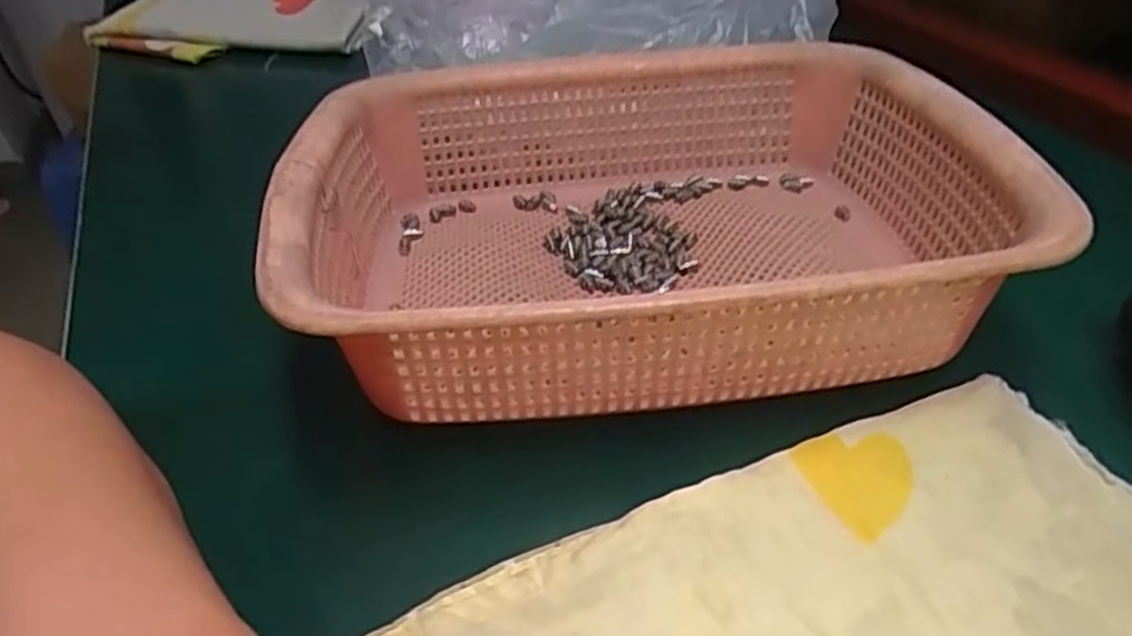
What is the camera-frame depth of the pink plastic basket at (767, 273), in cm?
33.6
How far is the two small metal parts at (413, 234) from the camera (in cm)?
38.6
